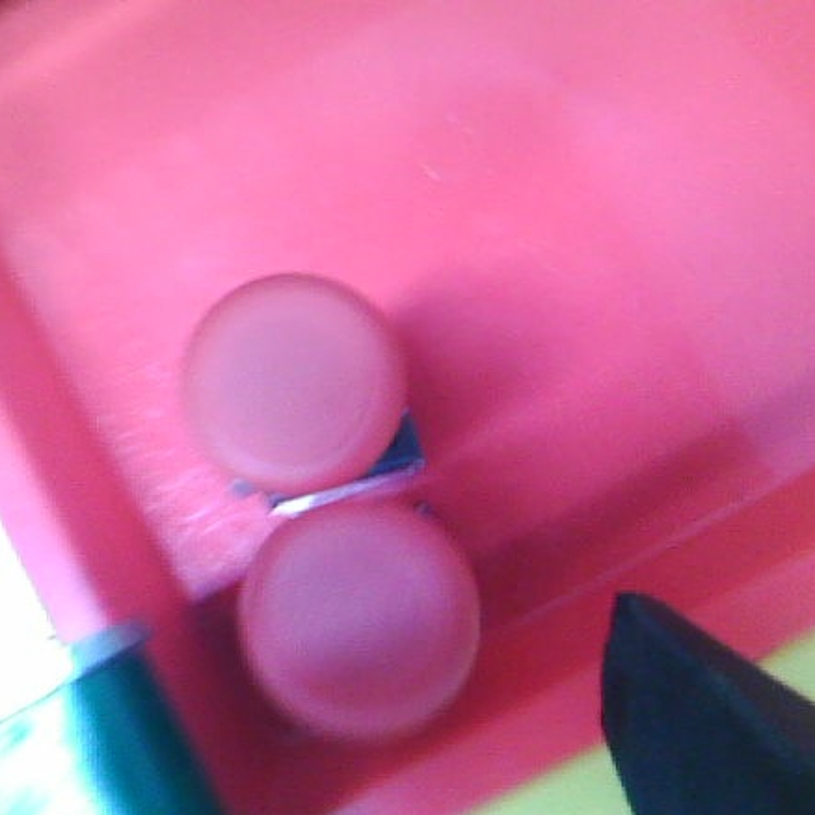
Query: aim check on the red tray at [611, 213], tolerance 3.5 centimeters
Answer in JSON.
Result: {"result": false}
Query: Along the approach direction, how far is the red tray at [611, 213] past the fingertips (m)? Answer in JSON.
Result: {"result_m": 0.130}
